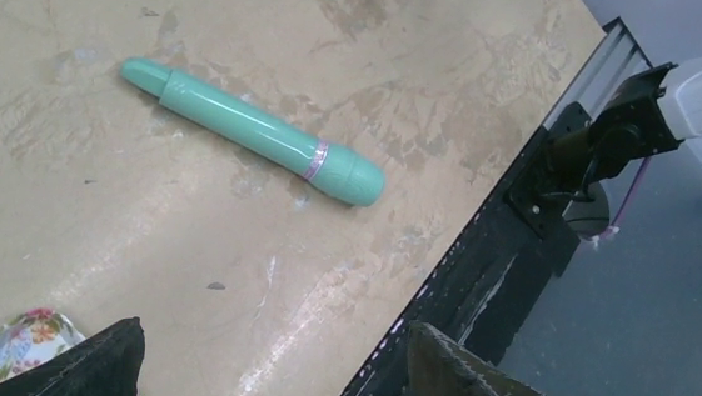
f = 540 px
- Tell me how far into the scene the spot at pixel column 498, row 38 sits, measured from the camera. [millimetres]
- about 682 mm
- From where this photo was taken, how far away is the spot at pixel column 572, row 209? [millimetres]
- about 652 mm
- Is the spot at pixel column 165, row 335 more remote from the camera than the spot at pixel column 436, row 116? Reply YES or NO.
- NO
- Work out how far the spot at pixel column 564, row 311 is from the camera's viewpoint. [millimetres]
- about 606 mm
